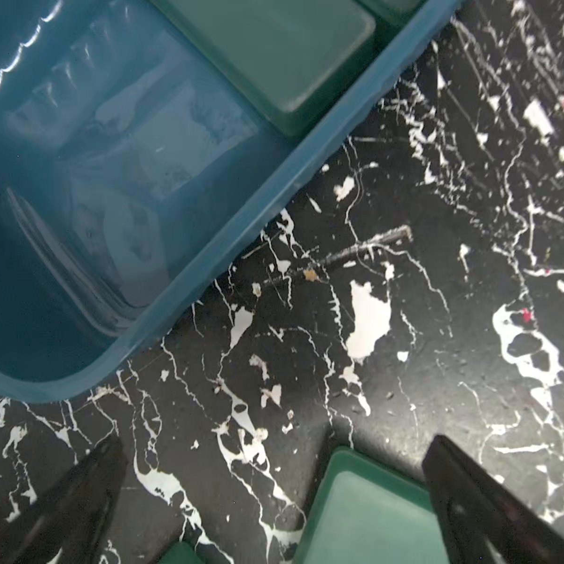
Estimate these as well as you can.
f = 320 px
- In the gripper's own frame, where vertically is the green case at pixel column 368, row 513 compared with the gripper's line of pointing? [centimetres] Round it.
= 7 down
- how far do I still have to push forward to be even with the green case at pixel column 368, row 513
[centimetres] Round it.
= 2
- How far is the green case at pixel column 368, row 513 laterally from where the fingertips are? [centimetres] Round it.
= 4 right
